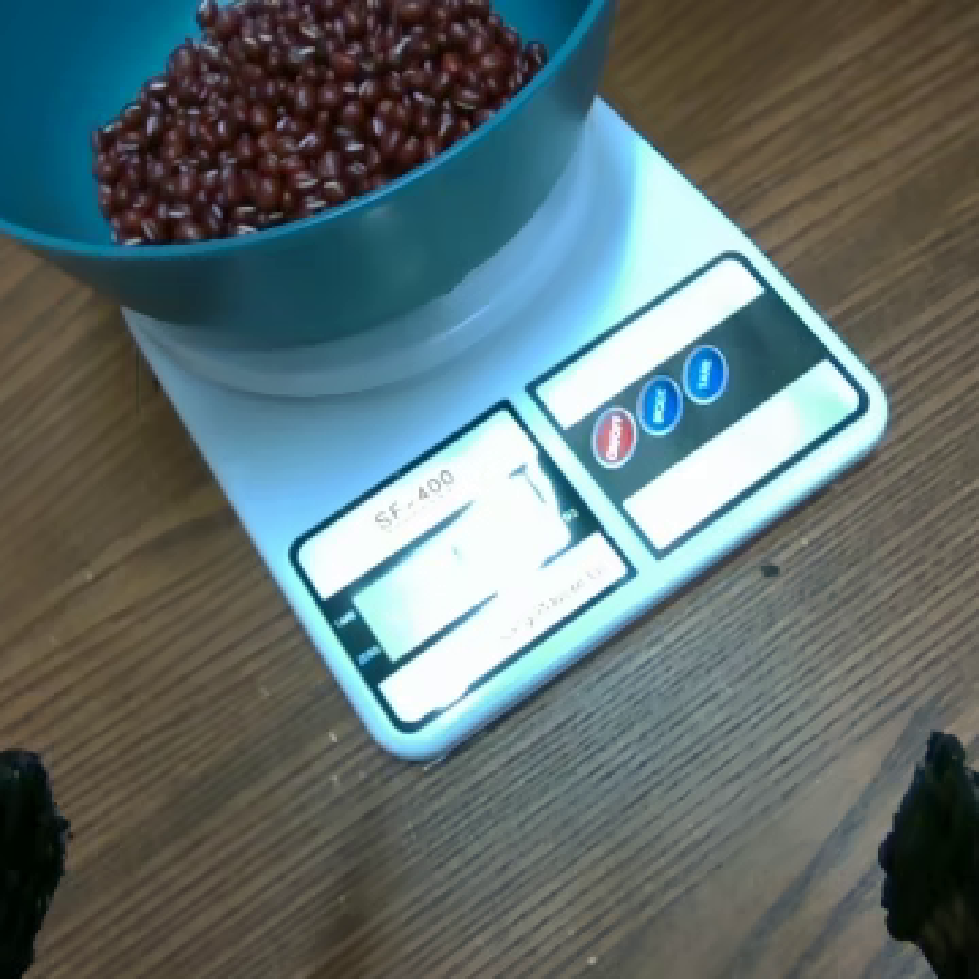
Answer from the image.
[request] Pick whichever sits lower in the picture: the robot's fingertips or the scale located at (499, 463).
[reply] the robot's fingertips
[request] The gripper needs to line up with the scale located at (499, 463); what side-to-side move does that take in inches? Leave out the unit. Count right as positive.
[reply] 0.1
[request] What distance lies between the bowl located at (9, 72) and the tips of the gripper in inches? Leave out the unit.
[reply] 8.9
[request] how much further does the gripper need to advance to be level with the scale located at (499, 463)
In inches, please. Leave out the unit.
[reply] 5.2
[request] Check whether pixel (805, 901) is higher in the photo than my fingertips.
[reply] no
